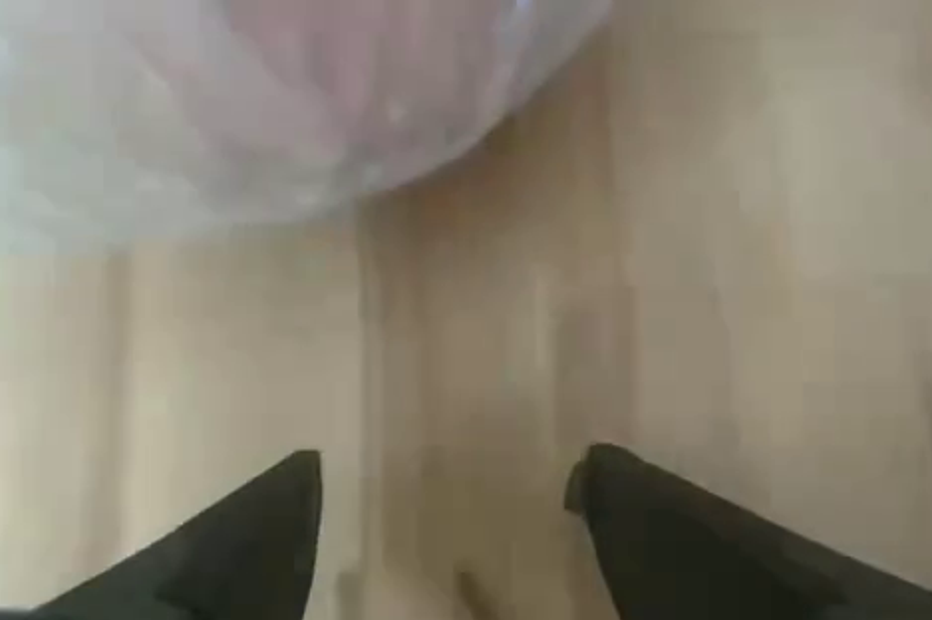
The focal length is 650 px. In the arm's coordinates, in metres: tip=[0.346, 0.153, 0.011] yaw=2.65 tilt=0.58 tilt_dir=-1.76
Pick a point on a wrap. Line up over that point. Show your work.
Wrap: pixel (132, 100)
Where the gripper would land: (461, 473)
Offset right in the image ~ -0.075 m
Offset up in the image ~ 0.087 m
Image right, in the arm's axes = (cos(yaw), sin(yaw)) = (cos(2.65), sin(2.65)) = (-0.882, 0.472)
Image up, in the arm's axes = (-sin(yaw), cos(yaw)) = (-0.472, -0.882)
Move = offset right * image right + offset up * image up = -0.075 * (-0.882, 0.472) + 0.087 * (-0.472, -0.882) = (0.025, -0.112) m
Target = tip + move = (0.346, 0.153) + (0.025, -0.112) = (0.371, 0.041) m
Distance to move = sqrt(0.025**2 + (-0.112)**2) = 0.115 m
Lined up to begin with (within 0.02 m)? 0.115 >= 0.02, so no
